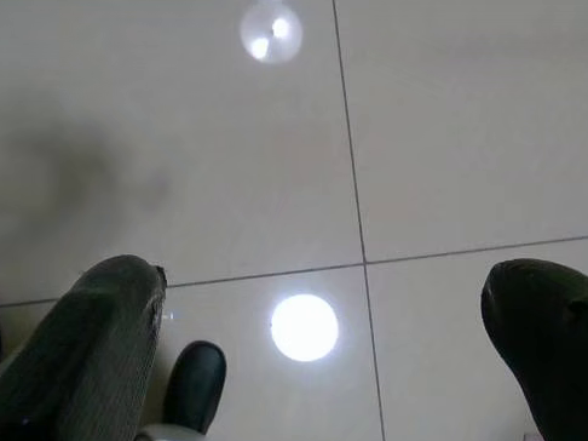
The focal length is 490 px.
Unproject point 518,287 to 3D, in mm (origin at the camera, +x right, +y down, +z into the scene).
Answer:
(41, 12, 90)

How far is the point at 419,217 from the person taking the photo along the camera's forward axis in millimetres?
710

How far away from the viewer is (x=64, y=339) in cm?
6.5

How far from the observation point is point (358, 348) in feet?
2.250

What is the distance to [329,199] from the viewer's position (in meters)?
0.687

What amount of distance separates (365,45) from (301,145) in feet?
0.590

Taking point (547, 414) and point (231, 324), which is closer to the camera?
point (547, 414)

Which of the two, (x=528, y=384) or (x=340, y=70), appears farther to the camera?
(x=340, y=70)

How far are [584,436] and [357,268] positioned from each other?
62.4 cm

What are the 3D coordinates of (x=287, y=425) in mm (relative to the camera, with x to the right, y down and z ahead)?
(-11, 282, 661)

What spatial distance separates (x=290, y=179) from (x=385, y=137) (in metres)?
0.155

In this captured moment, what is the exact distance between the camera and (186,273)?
0.644m

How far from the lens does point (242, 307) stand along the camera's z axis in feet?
2.174

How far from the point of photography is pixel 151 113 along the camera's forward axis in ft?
2.160

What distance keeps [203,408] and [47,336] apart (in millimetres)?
603

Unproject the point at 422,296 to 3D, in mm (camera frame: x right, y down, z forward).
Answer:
(185, 109, 704)

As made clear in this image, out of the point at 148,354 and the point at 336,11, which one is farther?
the point at 336,11

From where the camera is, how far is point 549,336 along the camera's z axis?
0.259 ft

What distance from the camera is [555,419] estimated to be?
0.262ft

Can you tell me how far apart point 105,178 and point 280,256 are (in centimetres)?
25.4
